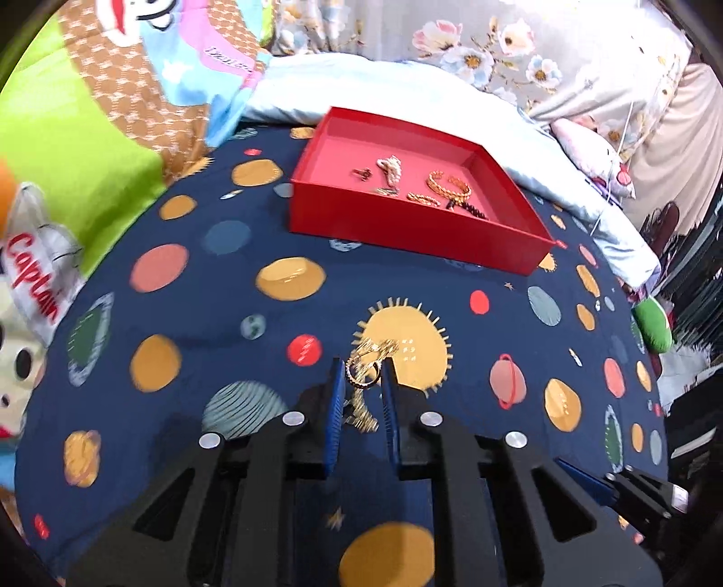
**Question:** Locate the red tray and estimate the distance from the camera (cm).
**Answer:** [407, 235], 22 centimetres

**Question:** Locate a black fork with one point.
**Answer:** Can't see any black fork

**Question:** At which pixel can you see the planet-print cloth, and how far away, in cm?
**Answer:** [204, 289], 17 centimetres

